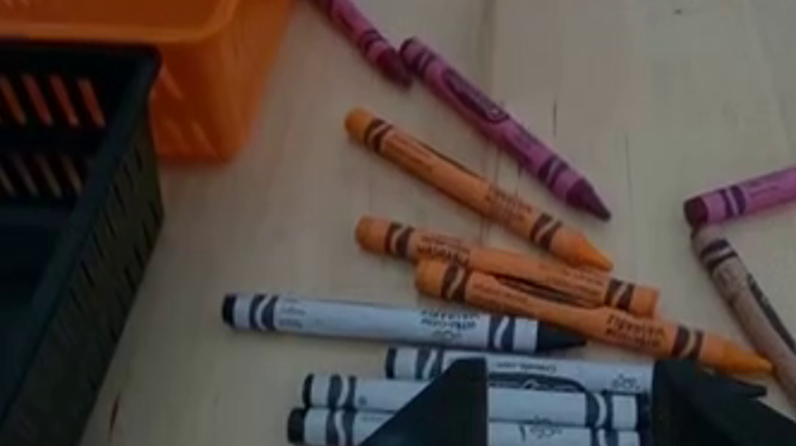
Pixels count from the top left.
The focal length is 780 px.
### Using pixel coordinates with the origin at the top-left corner, does the grey-white crayon at column 332, row 389 have a smaller x value than the white crayon at column 540, row 444?
A) no
B) yes
B)

### If a divider were set up midway between the white crayon at column 540, row 444 and the grey-white crayon at column 332, row 389, which compartment would the white crayon at column 540, row 444 end up in, from the camera's view: left or right?
A) left
B) right
B)

